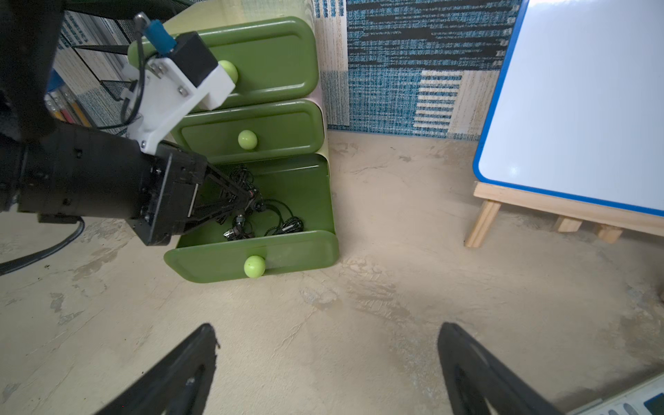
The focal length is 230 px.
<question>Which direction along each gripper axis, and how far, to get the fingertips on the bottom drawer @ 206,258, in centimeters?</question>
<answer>Left by 14.3 centimeters, down by 8.4 centimeters, forward by 15.3 centimeters.</answer>
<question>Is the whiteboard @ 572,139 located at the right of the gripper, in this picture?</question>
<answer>Yes.</answer>
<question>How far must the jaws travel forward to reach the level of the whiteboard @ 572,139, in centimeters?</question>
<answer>15.8 centimeters.</answer>
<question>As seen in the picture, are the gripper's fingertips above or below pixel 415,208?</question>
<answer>Below.</answer>
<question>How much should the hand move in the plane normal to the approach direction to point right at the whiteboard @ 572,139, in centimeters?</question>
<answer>Right by 22.5 centimeters, up by 4.3 centimeters.</answer>
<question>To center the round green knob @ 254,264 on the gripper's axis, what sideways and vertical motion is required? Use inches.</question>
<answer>Left by 3.4 inches, down by 3.5 inches.</answer>
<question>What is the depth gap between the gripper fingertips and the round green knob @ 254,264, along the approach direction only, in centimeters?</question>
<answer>15.0 centimeters.</answer>
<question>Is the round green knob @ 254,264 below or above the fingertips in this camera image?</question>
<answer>Above.</answer>
